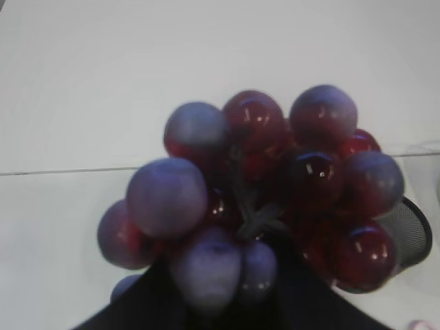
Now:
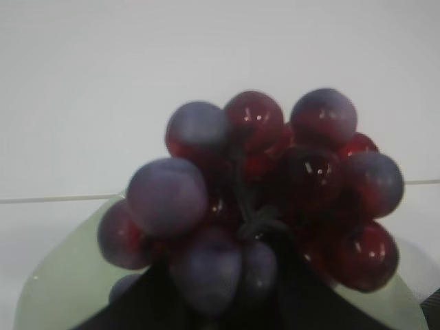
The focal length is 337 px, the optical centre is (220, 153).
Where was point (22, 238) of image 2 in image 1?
[106, 194]
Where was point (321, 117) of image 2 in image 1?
moved
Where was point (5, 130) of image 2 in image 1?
[78, 123]
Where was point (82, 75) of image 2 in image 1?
[121, 78]
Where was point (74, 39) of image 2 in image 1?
[110, 46]
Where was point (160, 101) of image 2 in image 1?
[178, 100]
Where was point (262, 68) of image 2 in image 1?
[251, 71]
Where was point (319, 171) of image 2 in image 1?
moved
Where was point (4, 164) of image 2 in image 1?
[84, 147]
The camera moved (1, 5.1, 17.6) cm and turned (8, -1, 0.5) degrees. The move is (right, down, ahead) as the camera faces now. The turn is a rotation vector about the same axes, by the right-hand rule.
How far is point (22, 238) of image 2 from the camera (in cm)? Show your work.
In image 1: (106, 194)
Lens distortion: small
Corrected for the turn = (106, 194) rotated by (-8, 1, -0.5) degrees = (110, 244)
Disparity in x = 110 − 22 = 88 px
Pixels from centre = 110 − 220 = -110 px
Depth = (focal length × move right − pixels from centre × move ahead) / disparity = (337 × 1 − (-110) × 17.6) / 88 = (337 − (-1936)) / 88 = 2273 / 88 = 25.8 cm
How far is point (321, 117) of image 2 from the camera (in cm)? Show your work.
In image 1: it moved, so can't triangulate
Depth ≈ 9.4 cm
